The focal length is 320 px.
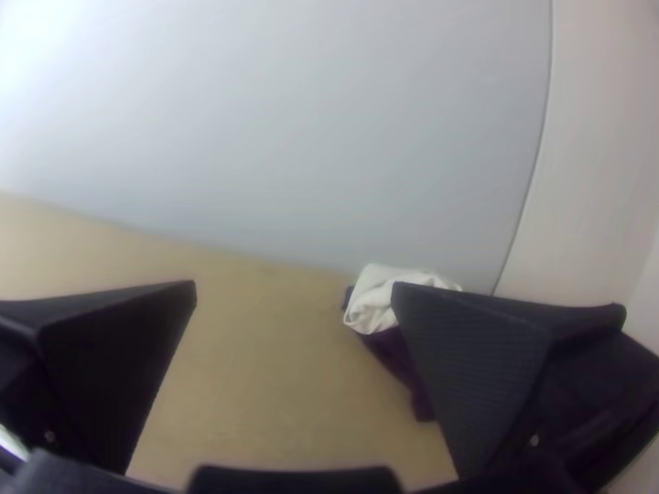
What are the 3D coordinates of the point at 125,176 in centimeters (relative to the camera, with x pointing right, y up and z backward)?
(-47.0, 15.5, -60.5)

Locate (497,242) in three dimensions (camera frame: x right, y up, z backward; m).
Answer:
(0.441, -0.001, -0.742)

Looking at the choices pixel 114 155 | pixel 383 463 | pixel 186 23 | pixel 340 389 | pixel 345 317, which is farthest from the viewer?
pixel 114 155

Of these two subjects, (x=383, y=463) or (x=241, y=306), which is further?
(x=241, y=306)

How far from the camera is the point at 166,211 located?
64.4 cm

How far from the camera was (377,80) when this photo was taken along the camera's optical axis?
1.904ft

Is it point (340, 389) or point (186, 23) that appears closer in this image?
point (340, 389)

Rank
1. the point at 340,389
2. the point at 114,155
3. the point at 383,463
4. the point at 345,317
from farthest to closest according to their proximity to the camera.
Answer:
the point at 114,155
the point at 345,317
the point at 340,389
the point at 383,463

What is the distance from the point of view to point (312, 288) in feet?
1.743

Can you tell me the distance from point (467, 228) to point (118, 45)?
0.946m

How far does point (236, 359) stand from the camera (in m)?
0.334

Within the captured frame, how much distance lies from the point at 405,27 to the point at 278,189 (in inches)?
17.91

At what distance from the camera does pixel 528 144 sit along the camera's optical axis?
0.658 metres

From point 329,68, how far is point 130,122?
0.459 m

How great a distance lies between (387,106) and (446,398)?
2.059ft

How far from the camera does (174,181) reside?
2.037 ft

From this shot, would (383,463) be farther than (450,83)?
No

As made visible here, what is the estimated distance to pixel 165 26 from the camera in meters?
0.489

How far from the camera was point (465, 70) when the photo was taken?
1.916 ft

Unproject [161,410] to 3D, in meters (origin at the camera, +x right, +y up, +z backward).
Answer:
(-0.150, -0.159, -0.235)

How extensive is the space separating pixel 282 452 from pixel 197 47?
70.6 centimetres

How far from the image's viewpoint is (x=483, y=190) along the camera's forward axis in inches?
27.10

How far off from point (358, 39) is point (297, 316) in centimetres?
54.4
